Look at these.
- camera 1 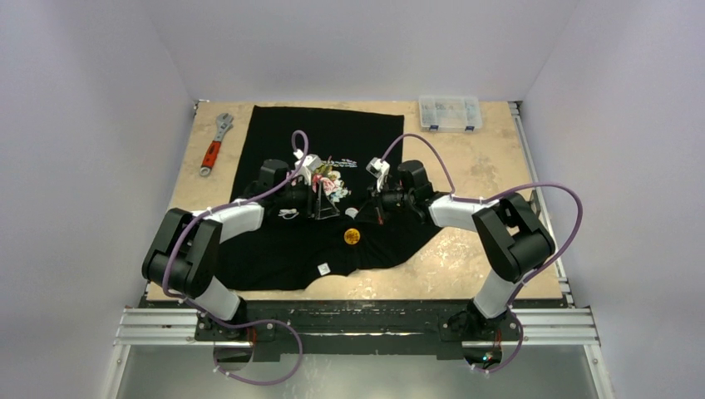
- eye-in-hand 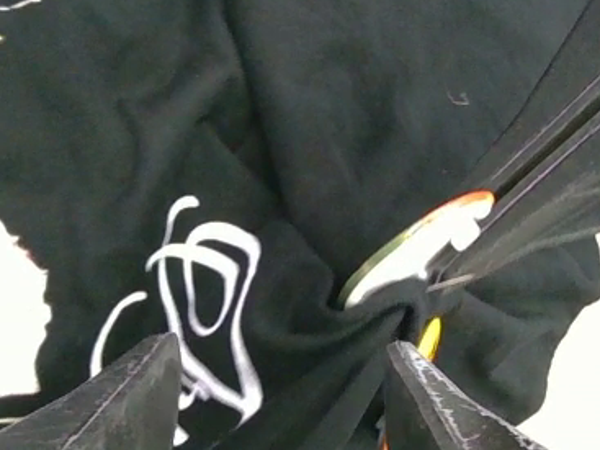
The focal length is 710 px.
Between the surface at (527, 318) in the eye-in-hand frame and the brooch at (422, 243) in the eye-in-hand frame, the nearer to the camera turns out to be the brooch at (422, 243) in the eye-in-hand frame.
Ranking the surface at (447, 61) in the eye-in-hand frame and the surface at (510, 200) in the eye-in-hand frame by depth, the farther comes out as the surface at (447, 61) in the eye-in-hand frame.
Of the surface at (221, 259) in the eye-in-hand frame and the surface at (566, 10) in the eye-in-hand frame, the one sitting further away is the surface at (566, 10) in the eye-in-hand frame.
